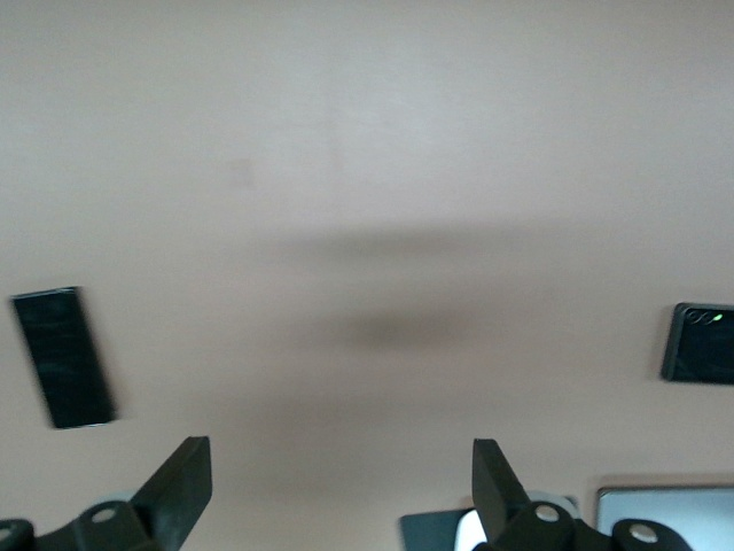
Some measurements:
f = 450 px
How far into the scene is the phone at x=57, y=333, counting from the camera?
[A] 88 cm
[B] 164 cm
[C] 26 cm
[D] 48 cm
[D] 48 cm
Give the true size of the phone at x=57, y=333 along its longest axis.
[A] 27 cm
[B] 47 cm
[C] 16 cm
[C] 16 cm
